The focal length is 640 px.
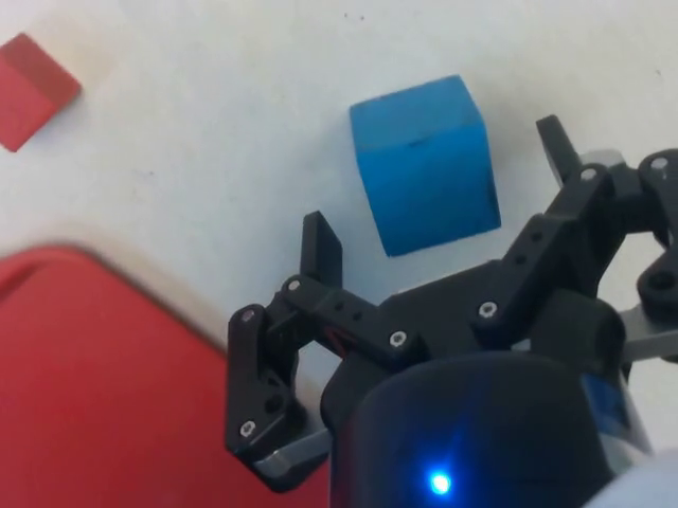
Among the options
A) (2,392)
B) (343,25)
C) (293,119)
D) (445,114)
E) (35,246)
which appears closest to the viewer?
(445,114)

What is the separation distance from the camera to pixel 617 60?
0.273 metres

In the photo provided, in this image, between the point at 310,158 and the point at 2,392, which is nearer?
the point at 310,158

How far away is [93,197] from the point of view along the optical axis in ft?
0.975

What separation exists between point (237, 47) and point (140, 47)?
3.9 centimetres

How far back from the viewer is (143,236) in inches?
12.25

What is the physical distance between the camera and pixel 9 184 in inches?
11.46

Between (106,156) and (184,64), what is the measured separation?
0.056 meters

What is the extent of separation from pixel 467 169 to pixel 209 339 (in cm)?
18.0

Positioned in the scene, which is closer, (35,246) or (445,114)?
(445,114)

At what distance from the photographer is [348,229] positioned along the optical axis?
31.4 cm

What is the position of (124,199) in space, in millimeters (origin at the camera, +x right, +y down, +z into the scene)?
(-100, -30, 299)

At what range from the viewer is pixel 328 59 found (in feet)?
0.874

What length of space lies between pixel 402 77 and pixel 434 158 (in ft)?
0.181

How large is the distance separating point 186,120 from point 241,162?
0.029 metres

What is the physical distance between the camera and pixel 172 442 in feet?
1.297

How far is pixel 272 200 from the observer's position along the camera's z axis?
0.995 feet

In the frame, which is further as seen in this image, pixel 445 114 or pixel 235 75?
pixel 235 75

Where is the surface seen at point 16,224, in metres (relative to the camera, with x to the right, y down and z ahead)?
(-0.151, -0.019, 0.303)

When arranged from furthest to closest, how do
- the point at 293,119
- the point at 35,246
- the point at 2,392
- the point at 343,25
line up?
the point at 2,392 → the point at 35,246 → the point at 293,119 → the point at 343,25

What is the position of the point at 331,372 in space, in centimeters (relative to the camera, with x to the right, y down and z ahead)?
(-0.6, 6.2, 37.1)

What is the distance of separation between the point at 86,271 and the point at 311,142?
12.9cm

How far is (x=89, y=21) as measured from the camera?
0.254 m
